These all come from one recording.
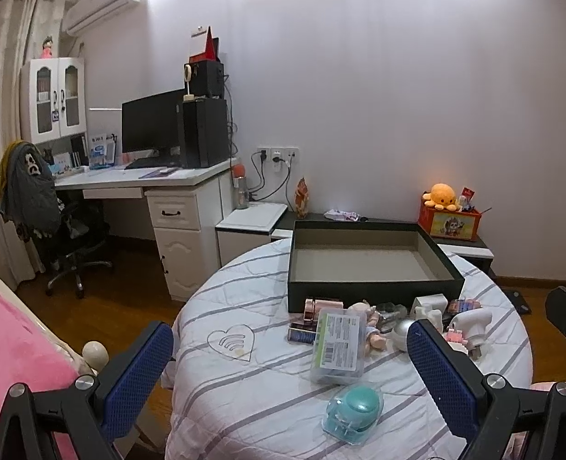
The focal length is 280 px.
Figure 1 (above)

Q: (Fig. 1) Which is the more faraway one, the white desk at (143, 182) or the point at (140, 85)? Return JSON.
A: {"estimate": "point at (140, 85)"}
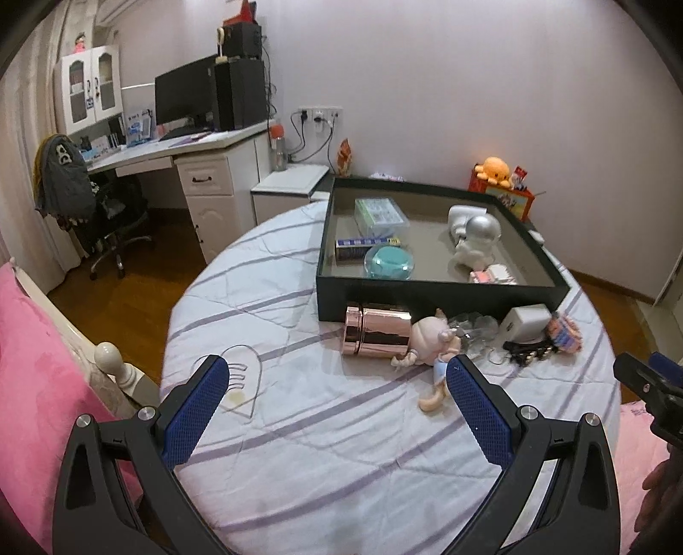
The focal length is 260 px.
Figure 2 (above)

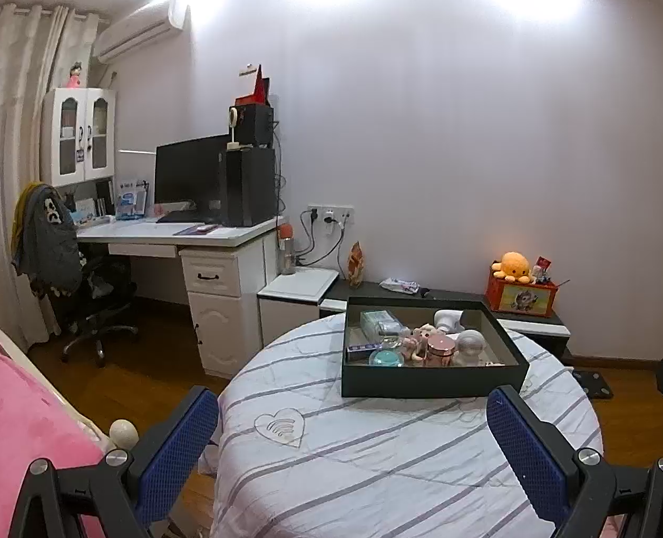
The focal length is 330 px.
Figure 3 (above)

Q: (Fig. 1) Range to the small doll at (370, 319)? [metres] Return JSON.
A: {"estimate_m": 0.34}
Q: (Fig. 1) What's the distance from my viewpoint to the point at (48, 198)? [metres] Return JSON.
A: {"estimate_m": 1.18}
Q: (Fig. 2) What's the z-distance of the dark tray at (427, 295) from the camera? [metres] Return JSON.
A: {"estimate_m": 0.22}
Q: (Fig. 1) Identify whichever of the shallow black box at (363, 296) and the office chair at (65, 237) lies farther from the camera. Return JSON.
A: {"estimate": "office chair"}
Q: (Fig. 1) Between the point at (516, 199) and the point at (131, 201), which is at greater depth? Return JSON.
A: {"estimate": "point at (131, 201)"}
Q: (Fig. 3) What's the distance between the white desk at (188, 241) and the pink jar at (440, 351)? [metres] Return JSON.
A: {"estimate_m": 1.18}
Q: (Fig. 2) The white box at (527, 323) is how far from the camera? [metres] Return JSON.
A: {"estimate_m": 0.20}
